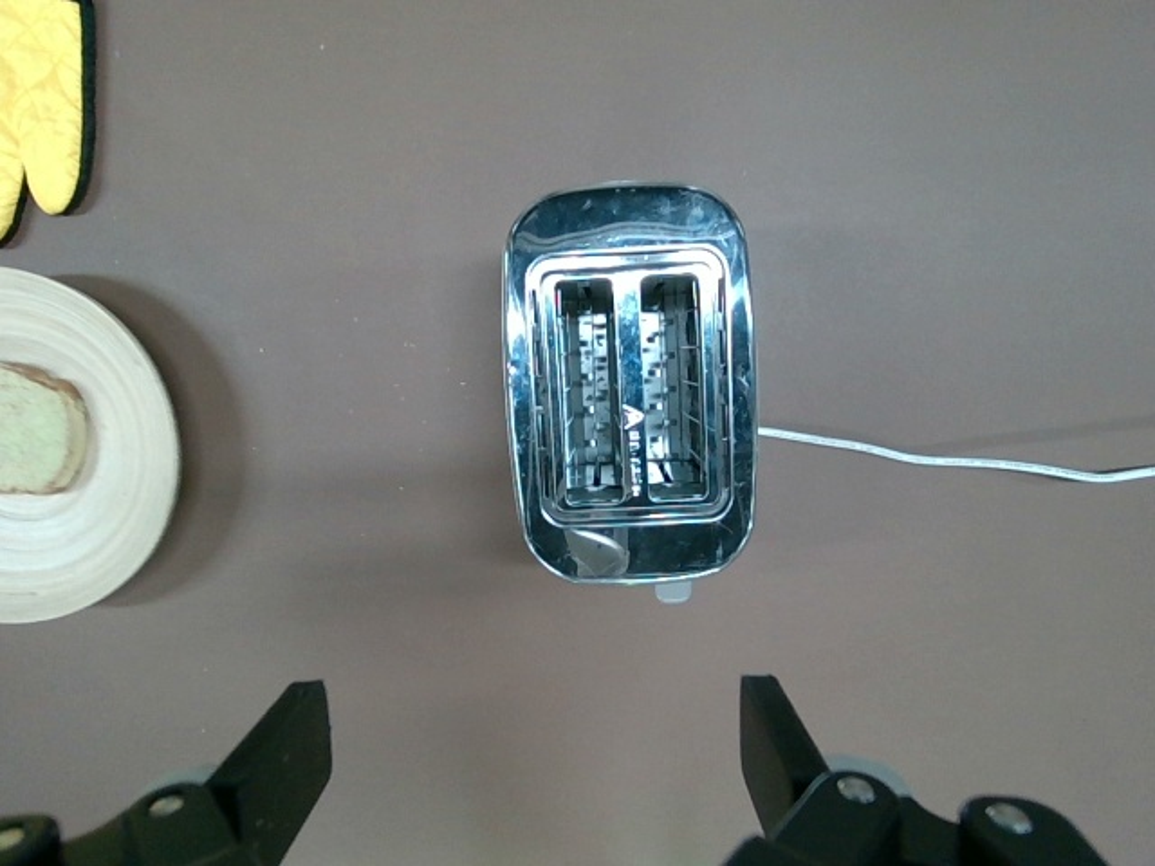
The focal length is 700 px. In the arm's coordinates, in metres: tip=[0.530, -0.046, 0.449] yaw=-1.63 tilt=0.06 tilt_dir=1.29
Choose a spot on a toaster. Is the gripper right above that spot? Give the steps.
Toaster: pixel (632, 408)
Spot straight below the gripper: (585, 484)
Offset right in the picture ≈ 0.030 m
Offset up in the picture ≈ 0.048 m
Picture right, in the arm's axes = (cos(yaw), sin(yaw)) = (cos(-1.63), sin(-1.63)) = (-0.059, -0.998)
Picture up, in the arm's axes = (-sin(yaw), cos(yaw)) = (0.998, -0.059)
Move = offset right × picture right + offset up × picture up = 0.030 × (-0.059, -0.998) + 0.048 × (0.998, -0.059) = (0.046, -0.033) m
Target = tip + move = (0.530, -0.046) + (0.046, -0.033) = (0.576, -0.079) m
Distance to move = √(0.046² + (-0.033)²) = 0.057 m
Lined up (within 0.02 m)? 0.057 ≥ 0.02, so no
